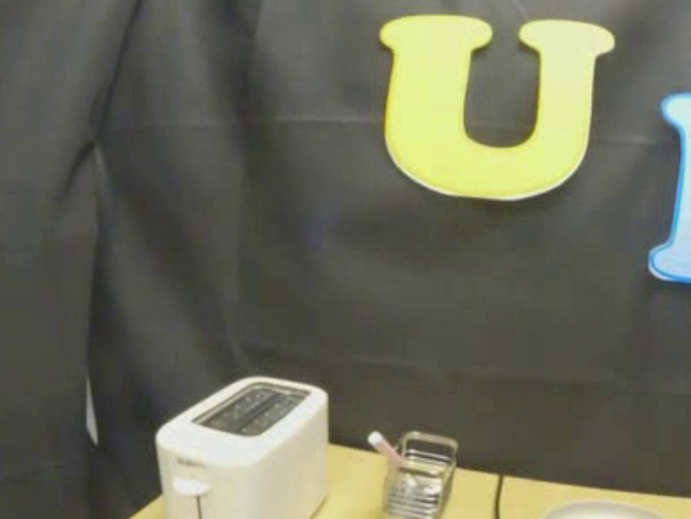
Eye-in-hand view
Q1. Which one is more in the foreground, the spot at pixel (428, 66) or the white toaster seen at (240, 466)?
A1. The white toaster seen at (240, 466).

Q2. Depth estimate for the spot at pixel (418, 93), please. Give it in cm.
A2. 84.4 cm.

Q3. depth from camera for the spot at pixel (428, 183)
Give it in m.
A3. 0.851 m.

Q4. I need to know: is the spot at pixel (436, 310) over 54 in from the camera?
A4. No.

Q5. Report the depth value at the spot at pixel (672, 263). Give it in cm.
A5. 73.8 cm.

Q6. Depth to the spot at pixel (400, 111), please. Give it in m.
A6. 0.854 m.

